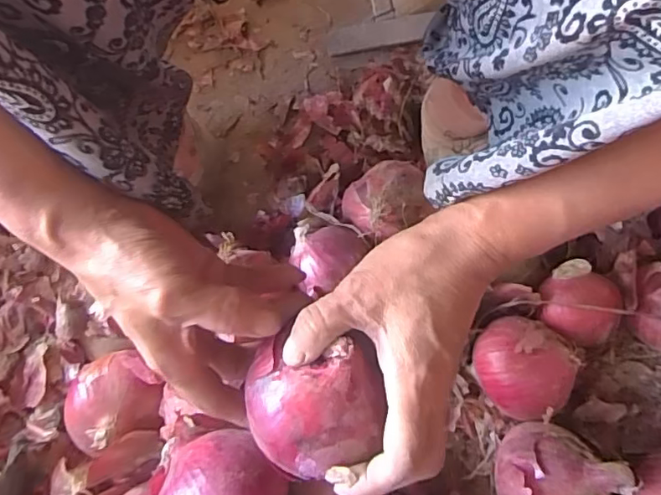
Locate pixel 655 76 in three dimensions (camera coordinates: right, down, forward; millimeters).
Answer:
(115, -61, 184)

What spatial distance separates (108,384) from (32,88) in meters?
0.275

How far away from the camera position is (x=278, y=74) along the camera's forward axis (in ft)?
2.106

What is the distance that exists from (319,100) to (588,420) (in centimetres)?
39.8

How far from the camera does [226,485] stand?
0.340 meters

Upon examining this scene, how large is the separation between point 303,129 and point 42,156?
0.360 meters

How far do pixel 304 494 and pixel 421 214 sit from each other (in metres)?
0.234

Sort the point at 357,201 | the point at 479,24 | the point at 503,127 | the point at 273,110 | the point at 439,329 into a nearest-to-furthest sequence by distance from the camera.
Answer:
the point at 479,24
the point at 439,329
the point at 503,127
the point at 357,201
the point at 273,110

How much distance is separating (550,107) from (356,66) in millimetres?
404

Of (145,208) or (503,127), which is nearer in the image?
(145,208)

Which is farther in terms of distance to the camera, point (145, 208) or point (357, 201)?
point (357, 201)

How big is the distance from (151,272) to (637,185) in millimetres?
238

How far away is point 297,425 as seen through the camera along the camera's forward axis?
0.280 m

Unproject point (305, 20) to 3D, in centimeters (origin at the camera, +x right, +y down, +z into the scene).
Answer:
(-3.3, -29.8, 67.5)

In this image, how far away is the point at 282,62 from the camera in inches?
25.53

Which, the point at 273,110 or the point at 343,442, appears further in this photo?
the point at 273,110

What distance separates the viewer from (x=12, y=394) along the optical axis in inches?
19.57

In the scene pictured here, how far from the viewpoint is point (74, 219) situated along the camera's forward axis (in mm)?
269

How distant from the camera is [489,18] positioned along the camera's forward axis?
0.757 feet

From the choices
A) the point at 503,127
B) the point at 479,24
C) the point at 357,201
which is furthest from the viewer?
the point at 357,201

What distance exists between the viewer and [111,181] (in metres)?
0.284

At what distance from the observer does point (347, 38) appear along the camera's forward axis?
620 mm

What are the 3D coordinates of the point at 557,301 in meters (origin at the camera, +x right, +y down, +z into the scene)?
(0.187, 0.042, 0.447)
